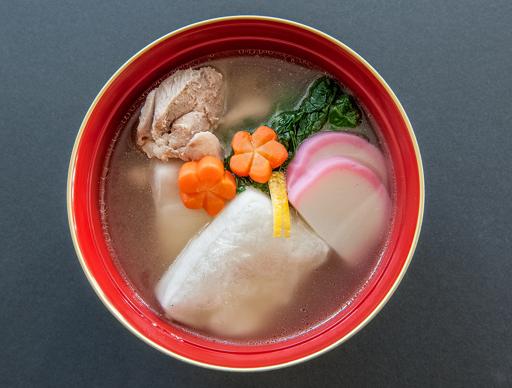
**Question:** For the log: distance between the chicken meat piece @ column 182, row 115 and the carrot flower slice @ column 206, row 185? Reply in plain English.
**Answer:** It comes to 2.9 cm.

**Question:** Distance of the green leafy vegetable @ column 307, row 122 relative to the red lacquer bowl @ column 177, row 57? Reply in plain English.
**Answer:** Roughly 5.4 cm in a straight line.

**Question:** How far does the green leafy vegetable @ column 307, row 122 lie from the point of view of this shot? Reply in plain English.
**Answer:** Roughly 15.5 cm from the viewpoint.

**Question:** Please compute the straight-line distance between the point at column 271, row 234 and the point at column 423, row 133. Reply in plain English.
**Answer:** The distance is about 7.7 cm.

**Question:** Report the depth value at the red lacquer bowl. Reply in plain English.
**Answer:** That's 14.9 cm.

**Question:** Say the depth of the chicken meat piece @ column 182, row 115. Reply in plain English.
**Answer:** 15.2 cm, roughly.

**Question:** Distance of the carrot flower slice @ column 206, row 185 from the lens? Reply in plain English.
**Answer:** 14.6 cm.

**Question:** Estimate the distance between the camera and the point at column 475, row 296. Reply in plain English.
**Answer:** Close to 16.4 cm.

